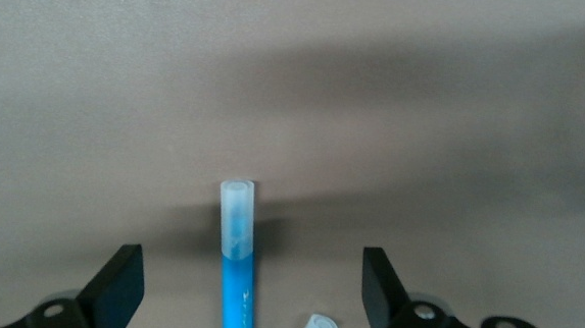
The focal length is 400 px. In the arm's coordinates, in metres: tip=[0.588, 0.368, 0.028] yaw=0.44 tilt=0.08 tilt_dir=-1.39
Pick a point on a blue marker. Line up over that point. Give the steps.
Blue marker: pixel (236, 189)
Where the gripper would land: (262, 221)
Gap right in the picture ≈ -0.012 m
Gap up in the picture ≈ 0.020 m
Picture right, in the arm's axes = (cos(yaw), sin(yaw)) = (cos(0.44), sin(0.44)) = (0.905, 0.426)
Picture up, in the arm's axes = (-sin(yaw), cos(yaw)) = (-0.426, 0.905)
Move = gap right × picture right + gap up × picture up = -0.012 × (0.905, 0.426) + 0.020 × (-0.426, 0.905) = (-0.019, 0.013) m
Goal = tip + move = (0.588, 0.368) + (-0.019, 0.013) = (0.569, 0.381) m
Distance to move = √((-0.019)² + 0.013²) = 0.023 m
Lined up to begin with (within 0.02 m)? 0.023 ≥ 0.02, so no
